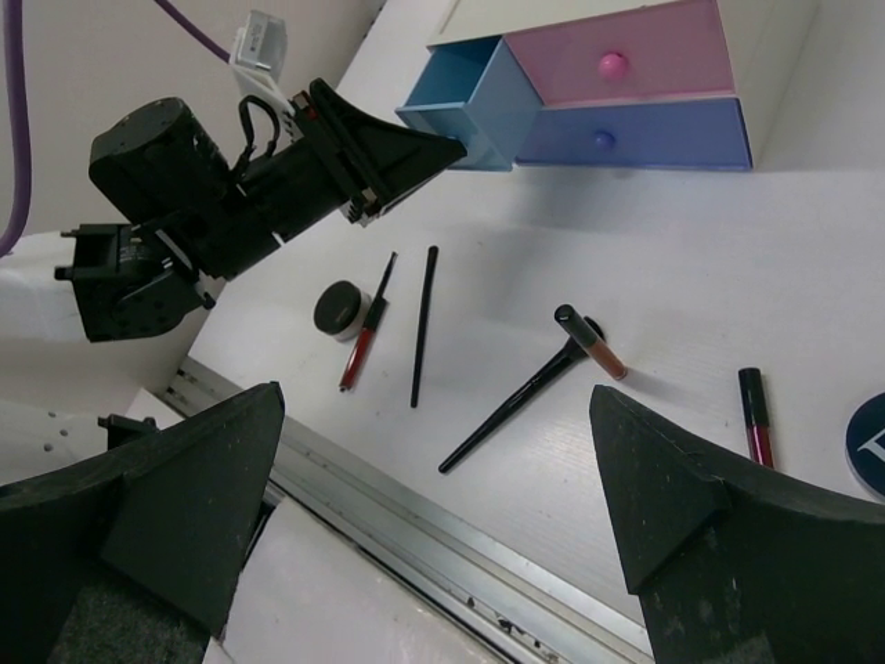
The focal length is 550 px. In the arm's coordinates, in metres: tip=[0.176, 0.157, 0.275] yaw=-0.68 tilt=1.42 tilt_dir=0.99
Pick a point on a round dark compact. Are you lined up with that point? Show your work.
Round dark compact: pixel (342, 307)
Going straight down, the gripper lands at: (685, 534)
Gap right in the picture ≈ -0.295 m
Gap up in the picture ≈ 0.249 m
Picture right, in the arm's axes = (cos(yaw), sin(yaw)) = (cos(-0.68), sin(-0.68)) = (0.778, -0.629)
Picture up, in the arm's axes = (-sin(yaw), cos(yaw)) = (0.629, 0.778)
Move = gap right × picture right + gap up × picture up = -0.295 × (0.778, -0.629) + 0.249 × (0.629, 0.778) = (-0.073, 0.379) m
Target = tip + move = (0.176, 0.157) + (-0.073, 0.379) = (0.103, 0.536) m
Distance to move = √((-0.073)² + 0.379²) = 0.386 m
Lined up (within 0.02 m)? 0.386 ≥ 0.02, so no
